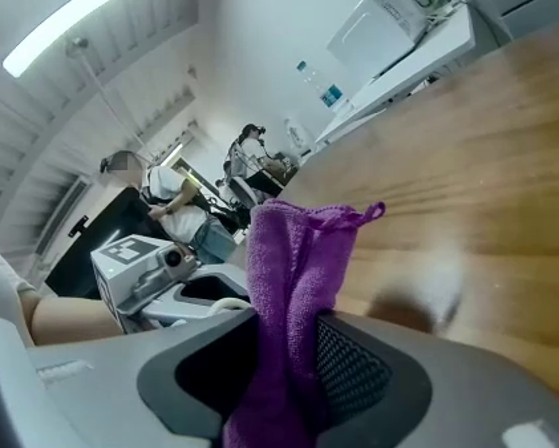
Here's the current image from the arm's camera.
Q: which one closer to camera, the spot at pixel [442, 196] or the spot at pixel [126, 113]?
A: the spot at pixel [442, 196]
Q: How much larger is the depth of the spot at pixel [118, 104] than that of the spot at pixel [284, 315]? A rough figure will do.
A: about 208 centimeters
Q: Which of the spot at pixel [453, 221] and the spot at pixel [248, 33] is the camera farther from?
A: the spot at pixel [248, 33]
Q: Guess how far the spot at pixel [156, 289] is from the lens. A rough figure will do.
A: about 18 centimeters
Q: how far apart the spot at pixel [442, 196] and the spot at pixel [284, 315]
A rough figure will do.
A: about 15 centimeters
